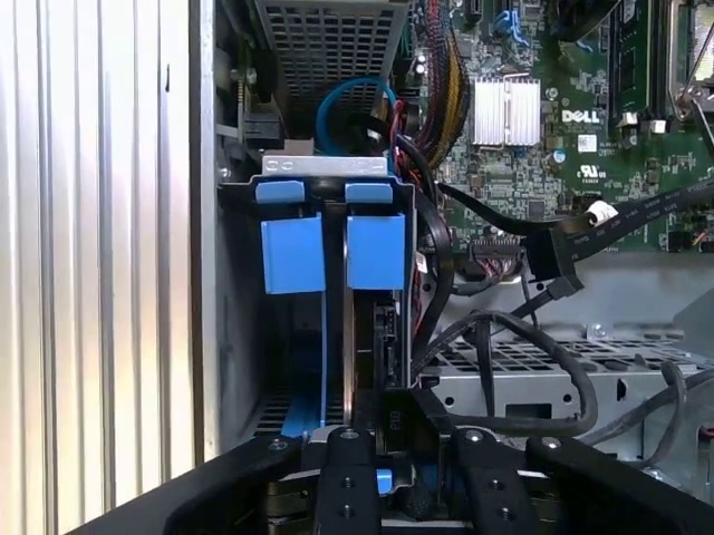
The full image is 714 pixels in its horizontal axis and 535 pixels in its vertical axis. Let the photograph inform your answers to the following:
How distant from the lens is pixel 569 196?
0.976ft

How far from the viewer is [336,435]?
117 millimetres

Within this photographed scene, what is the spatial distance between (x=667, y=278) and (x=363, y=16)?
0.291 m

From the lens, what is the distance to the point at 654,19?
27.3 cm

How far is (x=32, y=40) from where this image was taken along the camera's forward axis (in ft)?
0.967

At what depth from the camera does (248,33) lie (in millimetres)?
166

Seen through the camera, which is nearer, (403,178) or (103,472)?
(403,178)

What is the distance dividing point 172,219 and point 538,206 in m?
0.250

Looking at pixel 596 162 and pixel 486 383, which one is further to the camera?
pixel 596 162

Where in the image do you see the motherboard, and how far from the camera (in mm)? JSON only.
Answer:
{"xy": [558, 145], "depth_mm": 294}

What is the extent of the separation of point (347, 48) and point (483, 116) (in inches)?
5.42

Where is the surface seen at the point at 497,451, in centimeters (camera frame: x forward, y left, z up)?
(10.7, -3.4, -4.4)

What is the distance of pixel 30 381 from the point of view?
0.300 m

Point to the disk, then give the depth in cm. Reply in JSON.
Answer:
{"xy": [374, 333], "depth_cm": 16.2}

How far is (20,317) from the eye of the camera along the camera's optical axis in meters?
0.299

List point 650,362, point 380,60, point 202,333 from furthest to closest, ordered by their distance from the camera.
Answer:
point 650,362
point 380,60
point 202,333

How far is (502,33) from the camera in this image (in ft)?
0.949

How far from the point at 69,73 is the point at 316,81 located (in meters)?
0.201

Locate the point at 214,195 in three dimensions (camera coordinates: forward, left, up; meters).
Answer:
(0.141, 0.046, 0.025)
